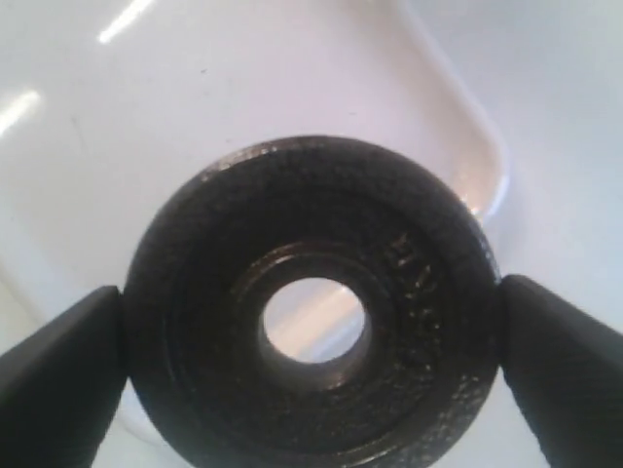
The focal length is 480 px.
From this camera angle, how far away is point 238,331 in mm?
105

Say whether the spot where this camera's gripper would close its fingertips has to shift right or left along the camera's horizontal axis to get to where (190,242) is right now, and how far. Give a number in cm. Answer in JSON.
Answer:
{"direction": "left", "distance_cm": 2.7}

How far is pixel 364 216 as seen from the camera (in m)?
0.102

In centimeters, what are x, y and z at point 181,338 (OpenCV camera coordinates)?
(-2.8, 2.7, 10.4)

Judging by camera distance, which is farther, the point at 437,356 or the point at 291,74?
the point at 291,74

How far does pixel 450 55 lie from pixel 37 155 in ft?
0.586

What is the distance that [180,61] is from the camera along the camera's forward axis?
206mm

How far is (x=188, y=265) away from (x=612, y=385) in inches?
3.14

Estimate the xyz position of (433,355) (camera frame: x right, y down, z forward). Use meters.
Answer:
(0.027, 0.031, 0.104)

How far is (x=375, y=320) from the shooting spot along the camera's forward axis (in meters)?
0.105

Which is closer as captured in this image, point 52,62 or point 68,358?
point 68,358

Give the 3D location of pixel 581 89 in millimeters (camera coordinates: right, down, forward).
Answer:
(116, -53, 207)

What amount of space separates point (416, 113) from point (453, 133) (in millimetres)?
18

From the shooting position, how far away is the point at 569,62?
0.207 meters

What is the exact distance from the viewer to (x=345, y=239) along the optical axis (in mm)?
103

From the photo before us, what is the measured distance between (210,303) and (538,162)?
0.532 ft

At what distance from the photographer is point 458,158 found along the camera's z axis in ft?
0.678

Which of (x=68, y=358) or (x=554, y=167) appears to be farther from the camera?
(x=554, y=167)

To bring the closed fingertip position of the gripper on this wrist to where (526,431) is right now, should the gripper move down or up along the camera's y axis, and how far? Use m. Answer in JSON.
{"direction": "down", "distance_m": 0.058}

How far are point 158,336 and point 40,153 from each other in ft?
0.451

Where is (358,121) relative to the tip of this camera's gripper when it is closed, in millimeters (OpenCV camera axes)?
(19, -74, 87)

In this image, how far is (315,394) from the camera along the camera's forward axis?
10.6cm

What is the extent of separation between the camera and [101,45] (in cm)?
20.2

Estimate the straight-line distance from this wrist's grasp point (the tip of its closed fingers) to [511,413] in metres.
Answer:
0.129

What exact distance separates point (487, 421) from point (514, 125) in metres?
0.126
